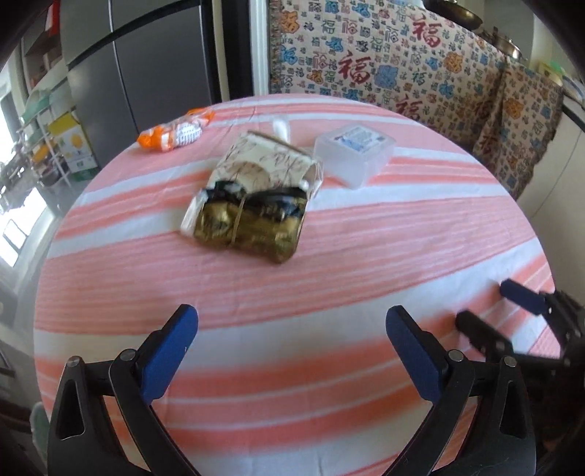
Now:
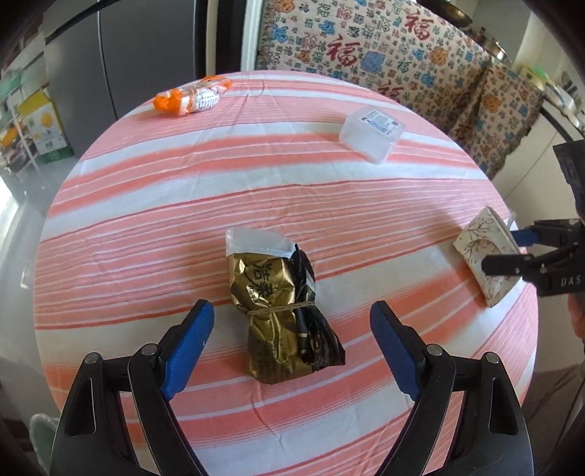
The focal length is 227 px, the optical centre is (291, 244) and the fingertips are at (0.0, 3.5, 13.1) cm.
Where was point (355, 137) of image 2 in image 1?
[329, 160]
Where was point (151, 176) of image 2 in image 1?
[126, 212]
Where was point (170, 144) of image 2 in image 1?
[149, 180]
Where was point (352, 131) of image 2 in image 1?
[324, 153]
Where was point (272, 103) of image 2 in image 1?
[254, 131]
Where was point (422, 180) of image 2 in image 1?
[414, 204]
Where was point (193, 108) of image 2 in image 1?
[174, 144]
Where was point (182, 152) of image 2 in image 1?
[156, 188]
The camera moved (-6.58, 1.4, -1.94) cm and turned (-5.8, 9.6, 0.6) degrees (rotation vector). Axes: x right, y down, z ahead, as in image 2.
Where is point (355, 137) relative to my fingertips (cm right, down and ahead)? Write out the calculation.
Same point in image 1: (329, 160)
Lens distortion: too large to triangulate
Estimated depth ≈ 21.7 cm
Right of the camera ≈ 6.9 cm
Down from the camera ≈ -11.4 cm
From the fingertips = (right, down, depth) - fingertips = (6.9, -11.4, 21.7) - (0.0, 3.5, 13.1) = (6.9, -14.9, 8.6) cm
Between the fingers? no
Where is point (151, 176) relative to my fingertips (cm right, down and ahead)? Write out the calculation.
Same point in image 1: (126, 212)
Lens distortion: too large to triangulate
Estimated depth ≈ 16.5 cm
Right of the camera ≈ -12.2 cm
Down from the camera ≈ -5.9 cm
From the fingertips = (right, down, depth) - fingertips = (-12.2, -5.9, 16.5) - (0.0, 3.5, 13.1) = (-12.2, -9.4, 3.4) cm
Between the fingers? no
